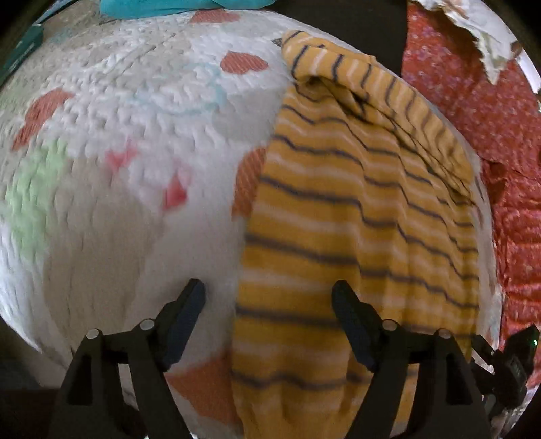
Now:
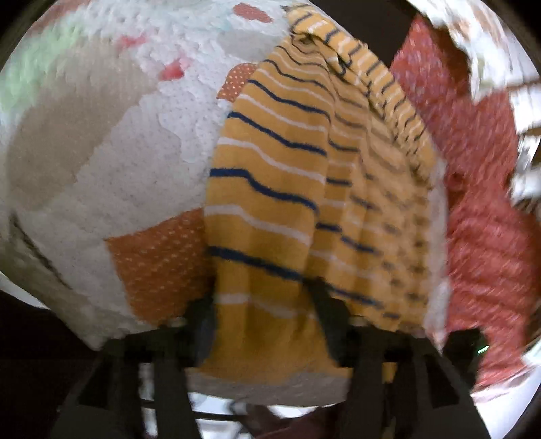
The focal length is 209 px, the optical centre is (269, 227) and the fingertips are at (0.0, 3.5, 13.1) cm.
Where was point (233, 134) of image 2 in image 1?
[256, 267]
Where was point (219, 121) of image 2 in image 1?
[239, 254]
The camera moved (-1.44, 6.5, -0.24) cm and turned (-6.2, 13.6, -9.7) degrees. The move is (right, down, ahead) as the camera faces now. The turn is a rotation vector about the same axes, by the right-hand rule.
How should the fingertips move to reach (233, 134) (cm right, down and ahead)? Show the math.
In image 1: (256, 267)
Lens distortion: too large to triangulate
Depth: about 12.2 cm
Right of the camera: about -2.2 cm
Down from the camera: about -5.9 cm
Offset = (right, down, depth) - fingertips = (-2.2, -5.9, 12.2) - (0.0, 3.5, 13.1) = (-2.2, -9.4, -0.9) cm
Between the fingers? no
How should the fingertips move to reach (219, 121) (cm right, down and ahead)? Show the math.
In image 1: (239, 254)
Lens distortion: too large to triangulate
Depth: about 12.2 cm
Right of the camera: about -3.2 cm
Down from the camera: about -7.0 cm
Offset = (right, down, depth) - fingertips = (-3.2, -7.0, 12.2) - (0.0, 3.5, 13.1) = (-3.2, -10.5, -0.9) cm
Between the fingers? no
